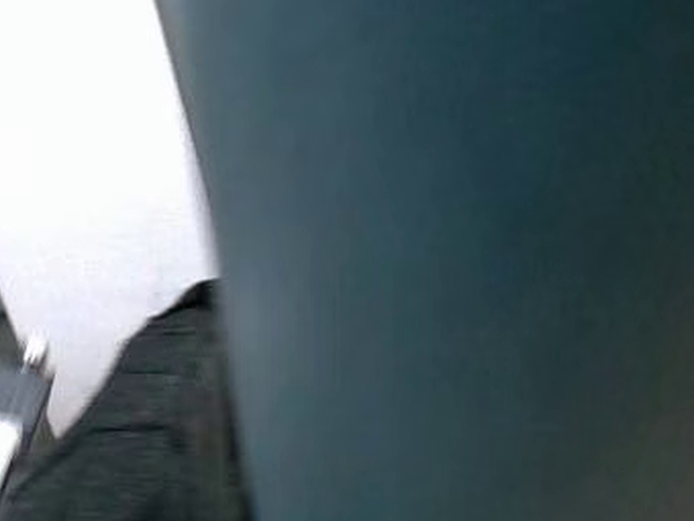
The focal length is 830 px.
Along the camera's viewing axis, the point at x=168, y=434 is 6.8 centimetres out.
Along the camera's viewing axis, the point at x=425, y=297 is 5.0 centimetres out.
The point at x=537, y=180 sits 4.5 centimetres from the camera.
